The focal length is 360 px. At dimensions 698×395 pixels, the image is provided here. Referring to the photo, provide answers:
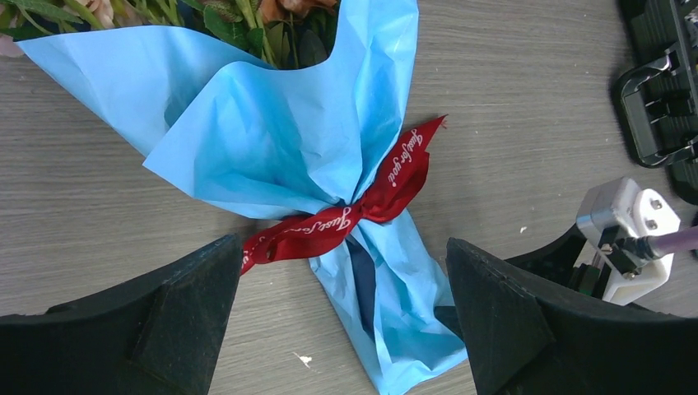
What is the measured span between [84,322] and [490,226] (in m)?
0.390

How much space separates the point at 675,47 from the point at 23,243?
64.8 cm

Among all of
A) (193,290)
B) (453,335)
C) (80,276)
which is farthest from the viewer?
(453,335)

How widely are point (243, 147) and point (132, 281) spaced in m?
0.142

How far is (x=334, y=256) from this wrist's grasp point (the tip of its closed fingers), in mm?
130

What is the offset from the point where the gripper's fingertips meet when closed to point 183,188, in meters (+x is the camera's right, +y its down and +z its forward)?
(-0.086, -0.024, 0.042)

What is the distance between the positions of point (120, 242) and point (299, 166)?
0.494 feet

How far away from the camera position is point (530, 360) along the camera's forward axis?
0.082 metres

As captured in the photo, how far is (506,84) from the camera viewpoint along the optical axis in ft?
1.248

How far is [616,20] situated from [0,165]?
0.624 m

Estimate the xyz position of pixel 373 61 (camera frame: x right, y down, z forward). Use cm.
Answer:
(1.6, -9.1, 23.7)

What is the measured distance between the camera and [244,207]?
0.765 ft

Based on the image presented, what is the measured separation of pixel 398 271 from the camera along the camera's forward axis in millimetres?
285

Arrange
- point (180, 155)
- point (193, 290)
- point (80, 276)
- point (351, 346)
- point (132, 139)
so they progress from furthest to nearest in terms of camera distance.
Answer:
point (351, 346), point (80, 276), point (132, 139), point (180, 155), point (193, 290)

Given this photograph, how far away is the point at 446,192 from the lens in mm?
366

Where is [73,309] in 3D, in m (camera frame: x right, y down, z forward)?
(-0.057, 0.023, 0.073)

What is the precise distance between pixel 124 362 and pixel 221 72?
16.7 cm

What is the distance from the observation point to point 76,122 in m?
0.245

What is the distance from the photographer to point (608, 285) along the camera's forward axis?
0.227 m

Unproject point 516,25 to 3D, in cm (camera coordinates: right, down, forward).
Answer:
(17.9, -18.4, 37.7)

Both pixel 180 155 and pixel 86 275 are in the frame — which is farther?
pixel 86 275

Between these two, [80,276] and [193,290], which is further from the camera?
[80,276]

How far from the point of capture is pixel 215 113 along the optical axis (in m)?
0.207

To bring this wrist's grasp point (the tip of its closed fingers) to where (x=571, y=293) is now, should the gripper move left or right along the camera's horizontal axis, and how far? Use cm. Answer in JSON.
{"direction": "right", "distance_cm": 5.6}

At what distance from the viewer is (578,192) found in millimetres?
440

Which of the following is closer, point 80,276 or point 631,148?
point 80,276

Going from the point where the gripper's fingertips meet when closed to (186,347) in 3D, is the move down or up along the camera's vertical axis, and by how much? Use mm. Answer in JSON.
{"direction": "down", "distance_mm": 23}
